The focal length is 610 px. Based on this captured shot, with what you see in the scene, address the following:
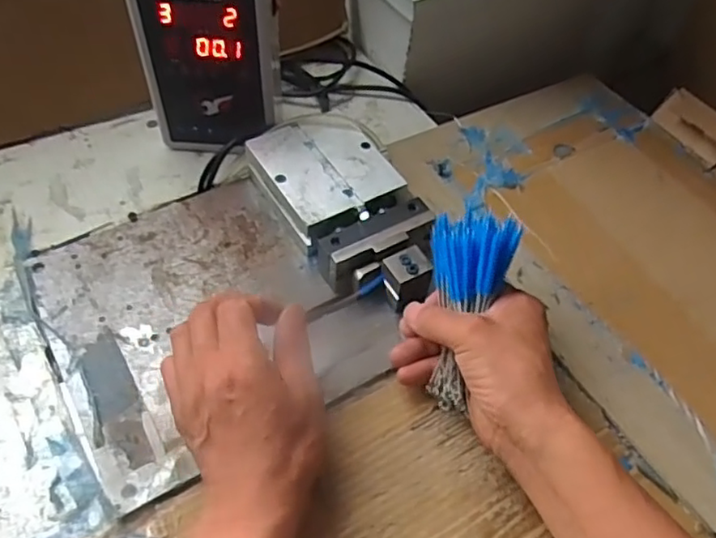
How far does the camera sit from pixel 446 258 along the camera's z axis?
421 millimetres

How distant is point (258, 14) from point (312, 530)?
1.219 feet

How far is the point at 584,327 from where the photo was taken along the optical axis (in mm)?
484

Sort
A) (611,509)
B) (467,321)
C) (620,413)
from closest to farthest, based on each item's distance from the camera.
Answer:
(611,509), (467,321), (620,413)

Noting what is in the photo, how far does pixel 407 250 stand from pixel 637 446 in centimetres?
21.3

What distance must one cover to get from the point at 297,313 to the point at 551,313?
0.211m

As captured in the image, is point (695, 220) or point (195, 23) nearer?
point (195, 23)

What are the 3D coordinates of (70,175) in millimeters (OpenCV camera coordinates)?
(-265, -86, 563)

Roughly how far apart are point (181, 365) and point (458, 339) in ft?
0.570

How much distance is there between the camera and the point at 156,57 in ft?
1.664

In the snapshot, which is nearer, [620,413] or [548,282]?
[620,413]

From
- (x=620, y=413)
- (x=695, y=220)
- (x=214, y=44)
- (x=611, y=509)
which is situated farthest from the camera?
(x=695, y=220)

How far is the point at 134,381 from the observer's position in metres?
0.428

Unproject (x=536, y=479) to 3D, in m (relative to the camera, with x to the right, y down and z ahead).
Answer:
(0.105, 0.123, 0.359)

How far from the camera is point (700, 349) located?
0.486 m

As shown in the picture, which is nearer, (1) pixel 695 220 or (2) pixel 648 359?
(2) pixel 648 359

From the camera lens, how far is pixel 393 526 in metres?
0.386

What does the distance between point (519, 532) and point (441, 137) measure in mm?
374

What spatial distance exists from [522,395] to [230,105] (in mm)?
356

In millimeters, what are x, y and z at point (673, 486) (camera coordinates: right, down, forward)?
(213, 147, 414)

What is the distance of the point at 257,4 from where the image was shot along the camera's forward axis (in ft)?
1.527

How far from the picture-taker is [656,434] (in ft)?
1.431

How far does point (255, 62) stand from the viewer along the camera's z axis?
50.6 centimetres
